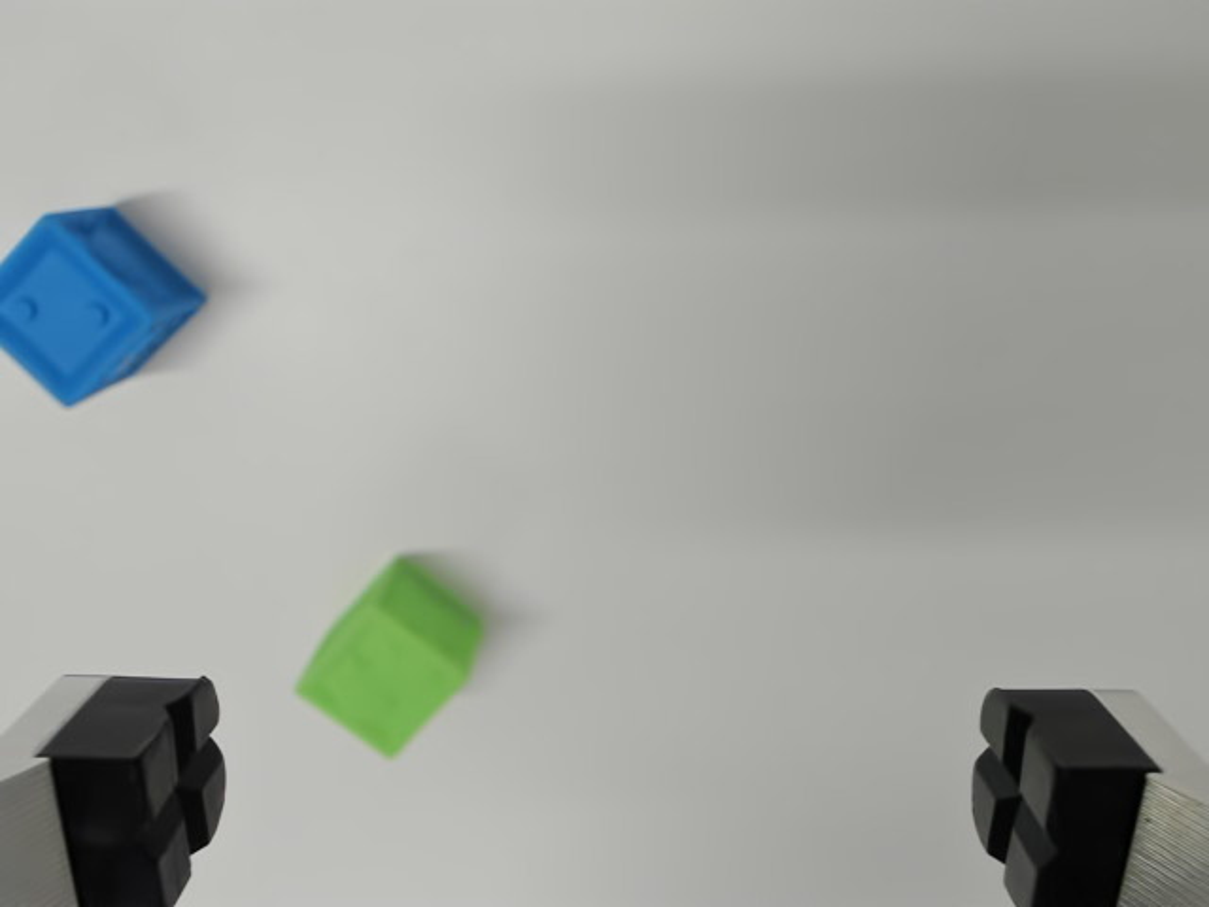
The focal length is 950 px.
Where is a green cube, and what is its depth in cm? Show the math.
Location: (393, 650)
Opposite edges: (339, 722), (454, 591)
Size in pixels = sqrt((454 - 339)^2 + (722 - 591)^2) = 174 px
True size ≈ 7.7 cm
Distance from the camera = focal length * true size / size in pixels = 950 * 7.7 / 174 = 42.0 cm
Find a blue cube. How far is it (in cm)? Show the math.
Location: (89, 301)
Opposite edges: (21, 365), (144, 238)
Size in pixels = sqrt((144 - 21)^2 + (365 - 238)^2) = 177 px
True size ≈ 7.1 cm
Distance from the camera = focal length * true size / size in pixels = 950 * 7.1 / 177 = 38.1 cm
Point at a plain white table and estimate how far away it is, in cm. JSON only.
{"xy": [794, 378], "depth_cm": 42.9}
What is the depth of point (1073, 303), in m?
0.42
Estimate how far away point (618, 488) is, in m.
0.44
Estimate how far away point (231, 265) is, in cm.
41.1
